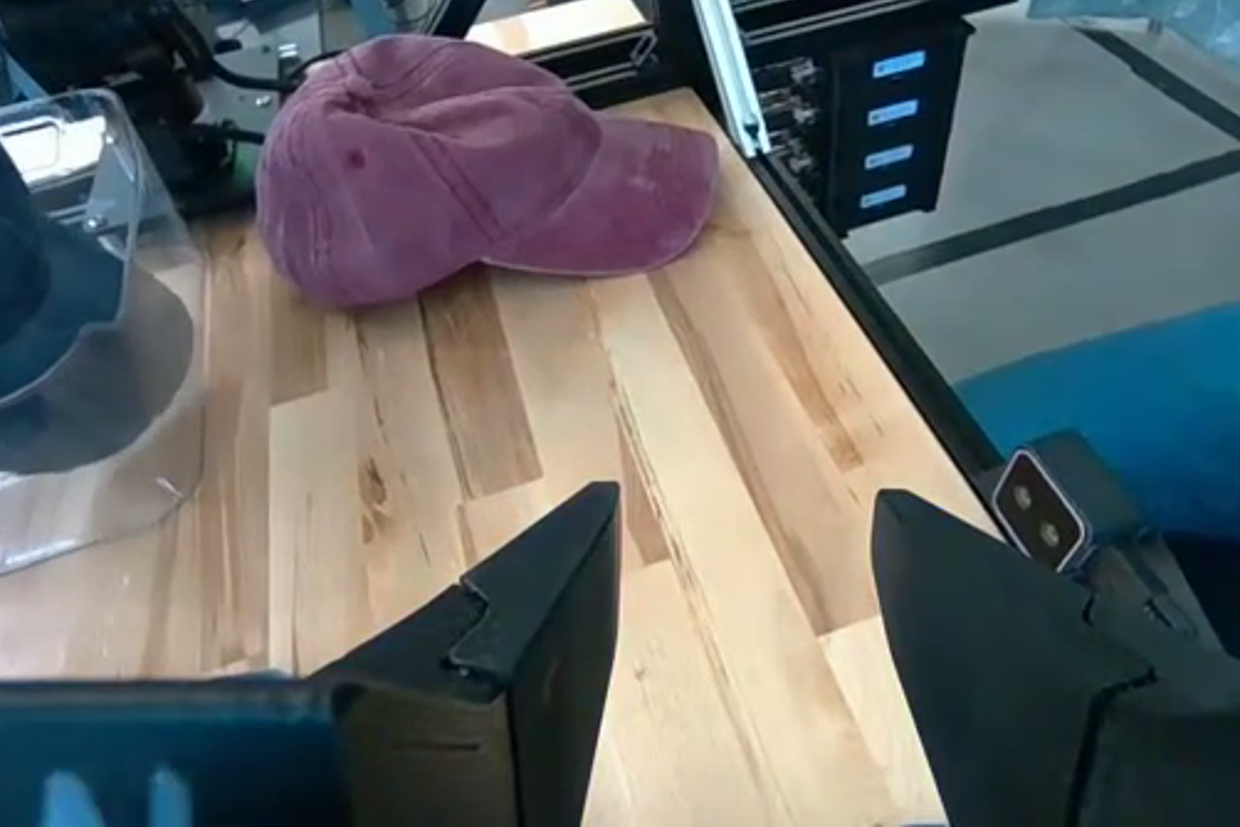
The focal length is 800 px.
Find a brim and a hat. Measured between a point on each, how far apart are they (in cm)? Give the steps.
Brim: at (628, 220), depth ~ 47.2 cm
Hat: at (443, 164), depth ~ 43.3 cm
Gap in the image plane ~ 10.0 cm
Depth gap = 47.2 - 43.3 = 3.9 cm
Distance = sqrt(gap in the image plane**2 + depth gap**2) = sqrt(10.0**2 + 3.9**2) = 10.7 cm
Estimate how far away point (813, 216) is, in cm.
49.8
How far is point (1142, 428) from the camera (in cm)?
63.3
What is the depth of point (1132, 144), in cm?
183.4
